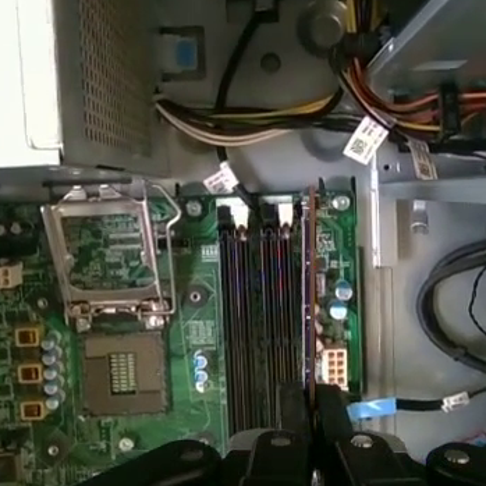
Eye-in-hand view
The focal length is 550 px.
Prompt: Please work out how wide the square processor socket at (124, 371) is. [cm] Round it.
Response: 4 centimetres

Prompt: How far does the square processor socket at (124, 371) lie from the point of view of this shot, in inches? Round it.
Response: 11 inches

